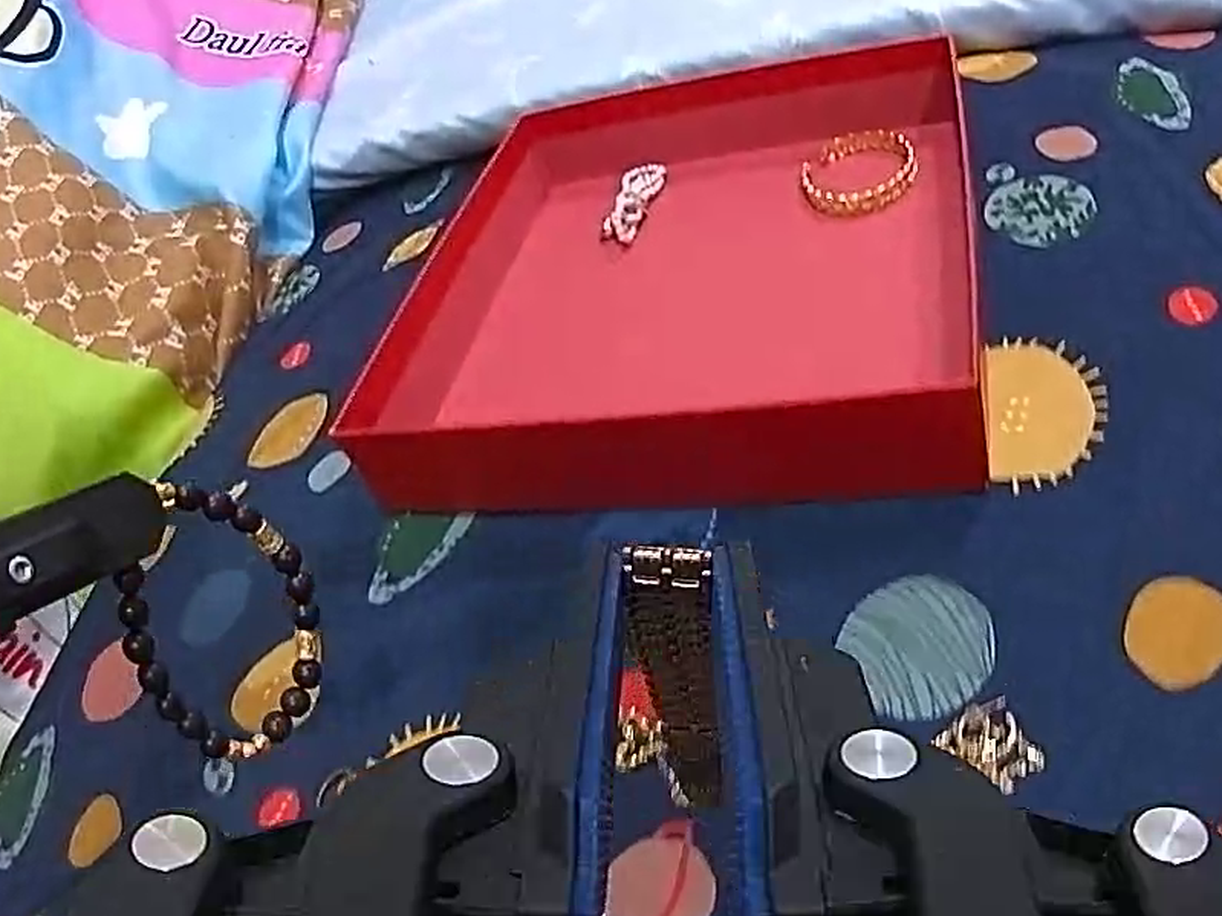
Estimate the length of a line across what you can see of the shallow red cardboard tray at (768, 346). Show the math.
Physical size ≈ 24.7 cm
Edge pixels: (409, 293), (974, 263)
Size in the image = √((974 − 409)² + (293 − 263)²) = 566 px
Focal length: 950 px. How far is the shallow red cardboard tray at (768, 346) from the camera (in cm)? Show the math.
Depth = focal length × physical size / size in the image = 950 × 24.7 / 566 = 41.5 cm
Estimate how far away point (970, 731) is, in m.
0.241
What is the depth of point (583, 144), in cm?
51.7
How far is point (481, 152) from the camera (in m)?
0.613
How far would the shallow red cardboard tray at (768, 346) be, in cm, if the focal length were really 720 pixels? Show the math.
Depth = focal length × physical size / size in the image = 720 × 24.7 / 566 = 31.4 cm
